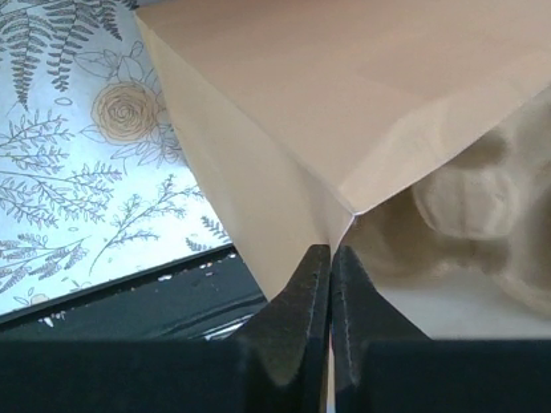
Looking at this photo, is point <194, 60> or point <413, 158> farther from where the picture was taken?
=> Point <194, 60>
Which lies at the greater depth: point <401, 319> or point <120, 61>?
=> Point <120, 61>
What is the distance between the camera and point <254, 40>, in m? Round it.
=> Roughly 0.24 m
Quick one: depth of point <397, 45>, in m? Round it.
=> Roughly 0.19 m
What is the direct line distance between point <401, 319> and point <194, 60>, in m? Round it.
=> Roughly 0.17 m
